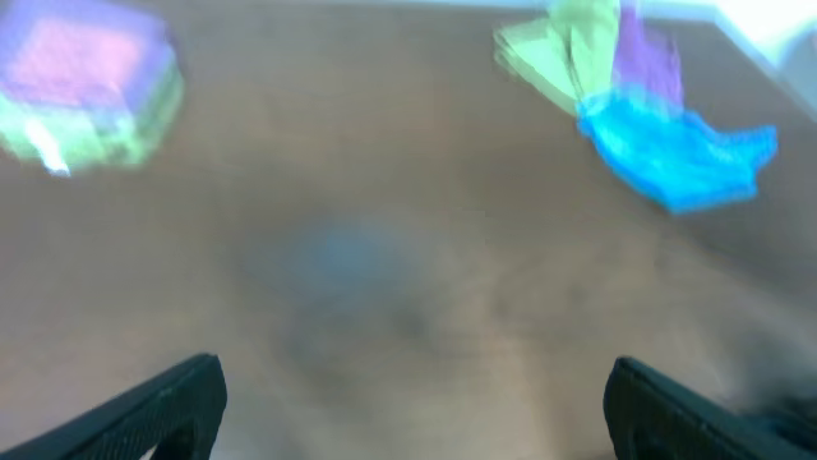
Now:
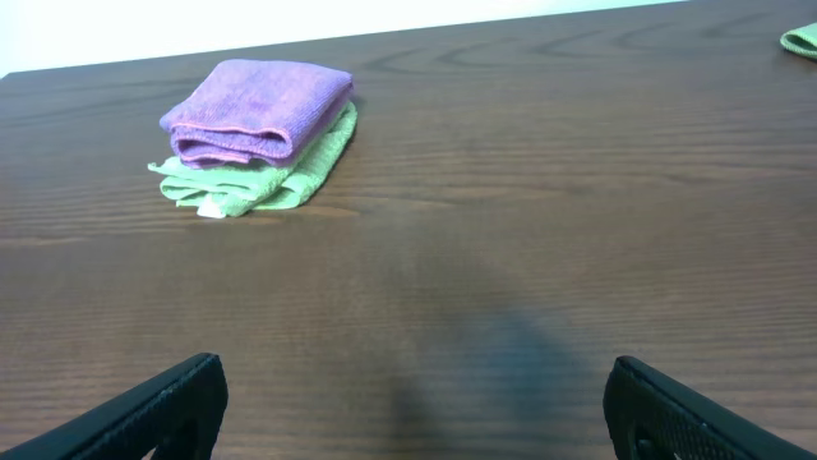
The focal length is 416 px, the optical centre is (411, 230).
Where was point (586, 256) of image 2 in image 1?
[342, 199]
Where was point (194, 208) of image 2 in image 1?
[38, 160]
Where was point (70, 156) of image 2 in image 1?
out of view
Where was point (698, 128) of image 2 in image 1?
[427, 112]
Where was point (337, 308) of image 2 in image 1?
[179, 236]
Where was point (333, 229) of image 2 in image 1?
[170, 180]
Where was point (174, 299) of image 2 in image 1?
[41, 236]
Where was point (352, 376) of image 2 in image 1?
[194, 277]
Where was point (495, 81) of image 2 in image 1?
[298, 56]
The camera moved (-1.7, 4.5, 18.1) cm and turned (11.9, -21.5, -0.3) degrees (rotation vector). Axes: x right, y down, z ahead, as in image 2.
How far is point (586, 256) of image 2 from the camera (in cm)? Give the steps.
In image 1: (342, 199)
Lens distortion: small
Without the rotation = (342, 199) rotated by (-11.9, 21.5, 0.3) degrees = (501, 287)
Disparity in x = 501 - 586 = -85 px
Pixels from centre = 501 - 411 = 90 px
Depth = (focal length × move right - pixels from centre × move ahead) / disparity = (416 × (-1.7) - 90 × 18.1) / (-85) = (-707.2 - 1629) / (-85) = -2336.2 / (-85) = 27.5 cm
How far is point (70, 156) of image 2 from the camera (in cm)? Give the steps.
In image 1: out of view, so can't triangulate
Estimated depth ≈ 40.9 cm
